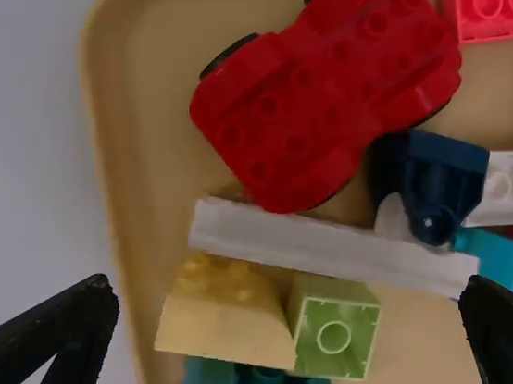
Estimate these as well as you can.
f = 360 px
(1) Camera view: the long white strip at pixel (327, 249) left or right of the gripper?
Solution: right
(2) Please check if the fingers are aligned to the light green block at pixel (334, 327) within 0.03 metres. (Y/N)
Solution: N
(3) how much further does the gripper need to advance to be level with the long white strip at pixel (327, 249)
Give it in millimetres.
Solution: 33
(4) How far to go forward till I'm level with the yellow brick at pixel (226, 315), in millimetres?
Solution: 15
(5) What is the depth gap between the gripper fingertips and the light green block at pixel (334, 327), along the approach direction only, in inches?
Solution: 1
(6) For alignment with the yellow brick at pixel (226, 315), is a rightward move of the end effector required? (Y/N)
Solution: N
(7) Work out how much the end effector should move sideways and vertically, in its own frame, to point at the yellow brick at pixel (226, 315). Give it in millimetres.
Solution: 20 left, 24 down
